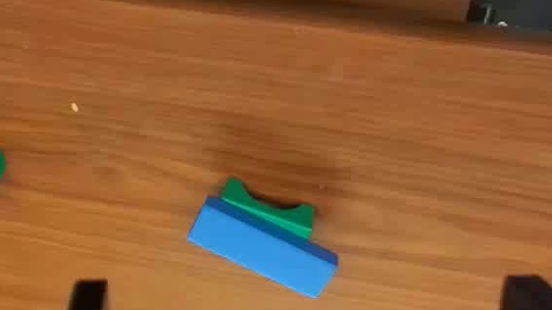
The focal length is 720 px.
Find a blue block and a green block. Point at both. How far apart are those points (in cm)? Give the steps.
Blue block: at (231, 232), depth ≈ 43.9 cm
Green block: at (292, 218), depth ≈ 44.9 cm
Difference in the image plane ≈ 4.0 cm
Depth difference = 44.9 - 43.9 = 1.0 cm
Straight-line distance = √(difference in the image plane² + depth difference²) = √(4.0² + 1.0²) = 4.1 cm
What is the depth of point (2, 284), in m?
0.57
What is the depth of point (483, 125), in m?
0.42
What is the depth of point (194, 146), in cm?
47.0
